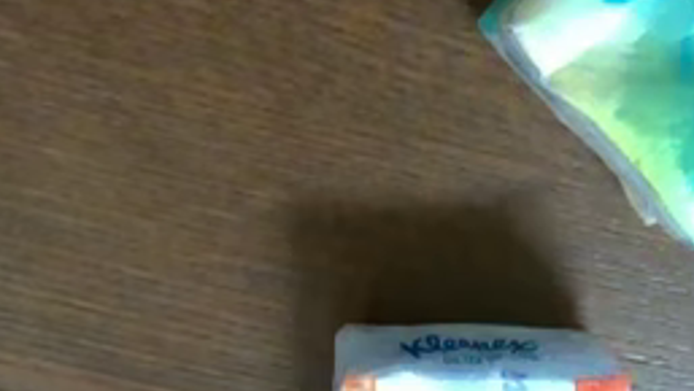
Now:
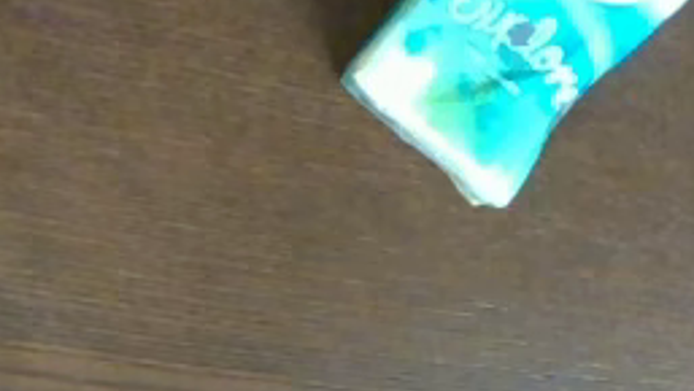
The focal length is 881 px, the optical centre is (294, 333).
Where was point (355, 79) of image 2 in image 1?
[511, 30]
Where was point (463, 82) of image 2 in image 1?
[686, 54]
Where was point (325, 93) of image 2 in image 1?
[449, 35]
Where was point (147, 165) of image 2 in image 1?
[174, 122]
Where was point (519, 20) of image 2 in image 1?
out of view
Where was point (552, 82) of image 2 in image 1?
out of view
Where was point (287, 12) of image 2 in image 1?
out of view
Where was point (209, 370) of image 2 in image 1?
out of view
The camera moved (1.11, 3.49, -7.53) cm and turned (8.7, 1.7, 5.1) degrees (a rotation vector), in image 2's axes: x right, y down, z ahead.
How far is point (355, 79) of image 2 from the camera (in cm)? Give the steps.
In image 1: (511, 30)
Lens distortion: small
Without the rotation = (511, 30) rotated by (-8.7, -1.7, -5.1) degrees = (455, 159)
Shift in x = 455 - 355 = 100 px
Pixels from centre = 455 - 294 = 161 px
Depth = (focal length * move right - pixels from centre * move ahead) / shift = (881 * 1.11 - 161 * (-7.53)) / 100 = (977.91 - (-1212.33)) / 100 = 2190.24 / 100 = 21.9 cm
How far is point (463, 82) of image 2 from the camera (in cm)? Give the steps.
In image 1: (686, 54)
Lens distortion: small
Without the rotation = (686, 54) rotated by (-8.7, -1.7, -5.1) degrees = (622, 167)
Shift in x = 622 - 463 = 159 px
Pixels from centre = 622 - 294 = 328 px
Depth = (focal length * move right - pixels from centre * move ahead) / shift = (881 * 1.11 - 328 * (-7.53)) / 159 = (977.91 - (-2469.84)) / 159 = 3447.75 / 159 = 21.7 cm
